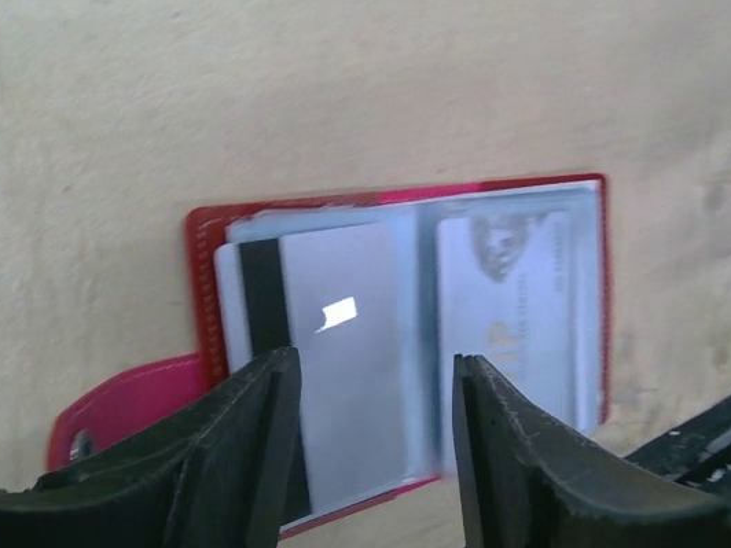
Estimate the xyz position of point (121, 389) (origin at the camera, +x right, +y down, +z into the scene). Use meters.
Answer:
(-0.066, 0.031, 0.164)

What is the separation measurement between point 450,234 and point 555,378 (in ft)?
0.231

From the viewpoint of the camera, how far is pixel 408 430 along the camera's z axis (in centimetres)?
19.6

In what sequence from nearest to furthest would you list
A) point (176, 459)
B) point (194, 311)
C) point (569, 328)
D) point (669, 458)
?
point (176, 459), point (194, 311), point (569, 328), point (669, 458)

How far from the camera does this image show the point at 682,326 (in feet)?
0.876

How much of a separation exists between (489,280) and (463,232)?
0.77 inches

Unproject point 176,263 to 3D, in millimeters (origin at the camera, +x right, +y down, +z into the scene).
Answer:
(-52, -3, 167)

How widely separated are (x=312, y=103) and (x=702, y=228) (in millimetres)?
197

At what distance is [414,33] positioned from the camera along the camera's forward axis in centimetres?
18.9

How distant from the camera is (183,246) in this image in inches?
6.57

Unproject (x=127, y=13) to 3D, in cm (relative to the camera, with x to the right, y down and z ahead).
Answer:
(-6.1, -6.7, 15.4)

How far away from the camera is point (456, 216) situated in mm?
193

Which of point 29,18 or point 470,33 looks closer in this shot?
point 29,18

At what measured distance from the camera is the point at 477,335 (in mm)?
199

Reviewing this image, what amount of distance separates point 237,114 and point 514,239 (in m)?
0.099

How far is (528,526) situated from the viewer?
0.066 meters

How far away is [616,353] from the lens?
9.81 inches

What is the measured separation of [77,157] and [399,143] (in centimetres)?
9.3

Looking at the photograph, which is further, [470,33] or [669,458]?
[669,458]

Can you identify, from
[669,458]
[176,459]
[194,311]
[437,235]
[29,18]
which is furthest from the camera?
[669,458]

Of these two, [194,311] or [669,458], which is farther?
[669,458]

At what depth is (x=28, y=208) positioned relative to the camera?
15.0 centimetres

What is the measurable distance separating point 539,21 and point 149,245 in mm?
156
